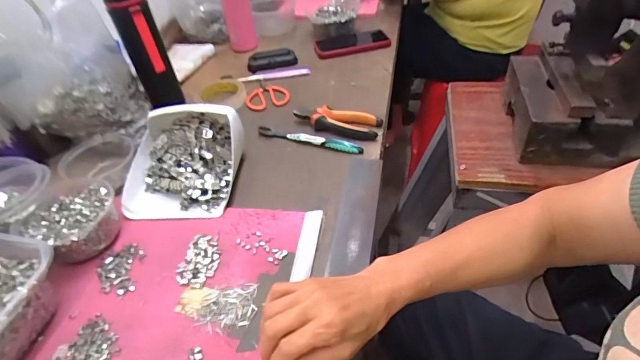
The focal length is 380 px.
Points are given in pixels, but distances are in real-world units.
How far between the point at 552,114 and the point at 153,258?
0.594m

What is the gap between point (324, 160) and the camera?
593mm

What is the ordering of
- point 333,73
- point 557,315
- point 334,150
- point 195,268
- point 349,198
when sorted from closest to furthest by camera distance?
point 195,268, point 349,198, point 334,150, point 557,315, point 333,73

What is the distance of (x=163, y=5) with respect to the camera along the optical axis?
905mm

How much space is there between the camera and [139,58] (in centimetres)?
65.8

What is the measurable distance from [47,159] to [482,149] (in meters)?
0.744

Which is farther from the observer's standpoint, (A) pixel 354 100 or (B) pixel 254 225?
(A) pixel 354 100

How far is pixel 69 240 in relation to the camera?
44.1 centimetres

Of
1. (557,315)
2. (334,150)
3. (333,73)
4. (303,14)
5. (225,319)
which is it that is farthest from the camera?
(303,14)

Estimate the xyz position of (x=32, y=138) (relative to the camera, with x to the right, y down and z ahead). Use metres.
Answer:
(-0.487, -0.070, 0.650)

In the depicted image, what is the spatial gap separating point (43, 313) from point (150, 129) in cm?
29.8

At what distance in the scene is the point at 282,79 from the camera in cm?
80.2

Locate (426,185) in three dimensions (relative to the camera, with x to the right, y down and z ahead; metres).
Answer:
(0.275, 0.015, 0.988)

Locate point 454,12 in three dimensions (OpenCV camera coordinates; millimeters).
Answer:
(396, -492, 1138)

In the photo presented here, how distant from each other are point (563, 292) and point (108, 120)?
2.713 feet

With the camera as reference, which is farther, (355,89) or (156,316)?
(355,89)

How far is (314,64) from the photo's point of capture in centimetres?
83.9

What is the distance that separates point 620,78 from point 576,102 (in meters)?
0.056

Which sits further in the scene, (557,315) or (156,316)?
(557,315)

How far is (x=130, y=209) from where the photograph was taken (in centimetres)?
53.3

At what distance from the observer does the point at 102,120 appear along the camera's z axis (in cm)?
60.4

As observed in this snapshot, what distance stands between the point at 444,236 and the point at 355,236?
0.110 meters

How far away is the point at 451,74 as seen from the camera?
1211mm
